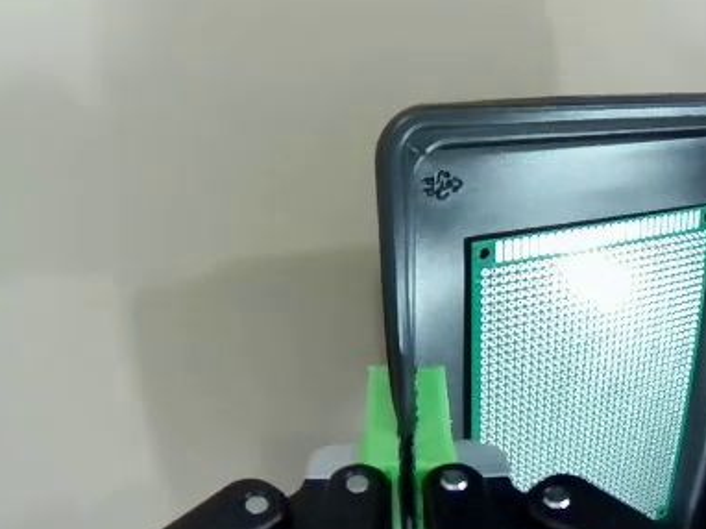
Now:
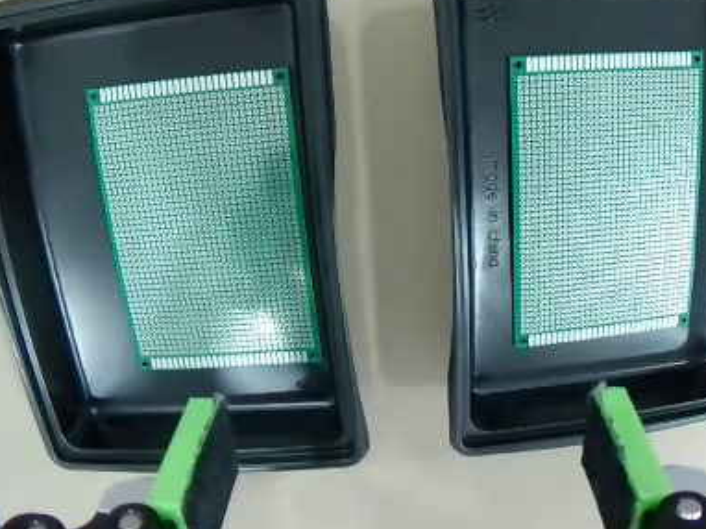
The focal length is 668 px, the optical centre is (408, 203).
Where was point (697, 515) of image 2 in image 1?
on the gripper
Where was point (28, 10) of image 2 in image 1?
out of view
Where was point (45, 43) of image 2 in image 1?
out of view
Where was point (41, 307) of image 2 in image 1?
out of view
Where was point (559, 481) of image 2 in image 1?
out of view
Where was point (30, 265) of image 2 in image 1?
out of view
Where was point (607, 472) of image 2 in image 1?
on the gripper
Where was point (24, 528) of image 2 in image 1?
on the gripper
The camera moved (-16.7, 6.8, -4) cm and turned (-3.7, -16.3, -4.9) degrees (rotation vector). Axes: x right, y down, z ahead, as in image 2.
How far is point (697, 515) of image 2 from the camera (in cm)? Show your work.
Match in image 1: it moves with the camera, so can't triangulate
Depth by eye ~ 8.8 cm
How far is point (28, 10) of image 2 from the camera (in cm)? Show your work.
Match in image 1: out of view, so can't triangulate
Depth by eye ~ 19.7 cm
